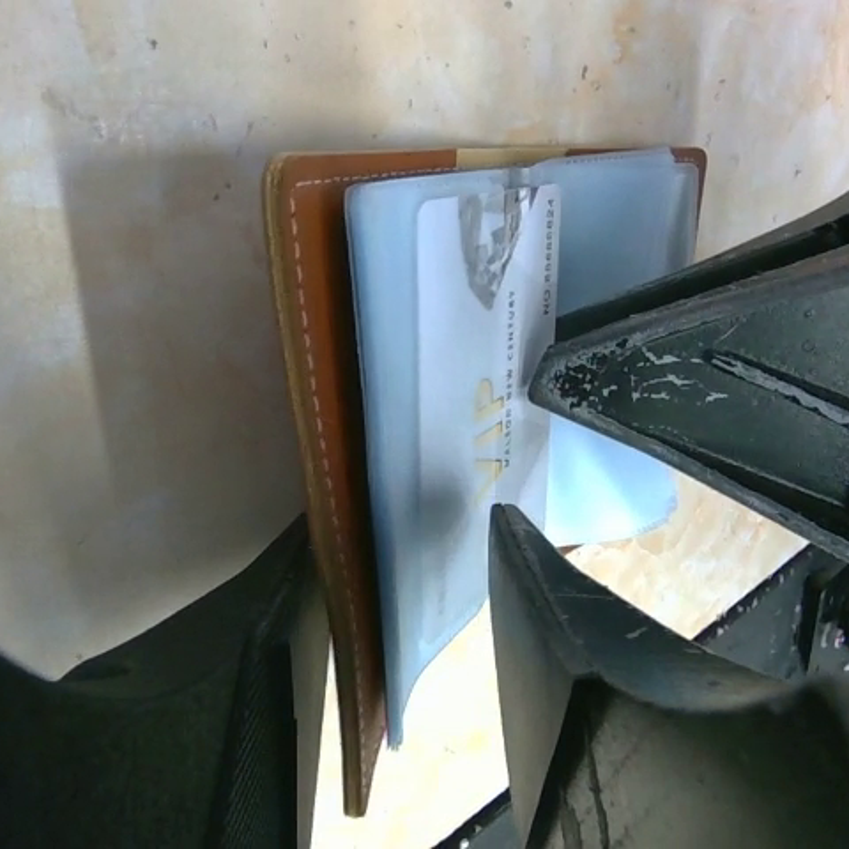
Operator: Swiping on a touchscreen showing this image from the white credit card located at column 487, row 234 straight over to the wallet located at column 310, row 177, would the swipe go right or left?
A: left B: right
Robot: A
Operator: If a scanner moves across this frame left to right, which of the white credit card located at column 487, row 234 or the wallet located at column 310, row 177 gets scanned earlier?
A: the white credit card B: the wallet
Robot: B
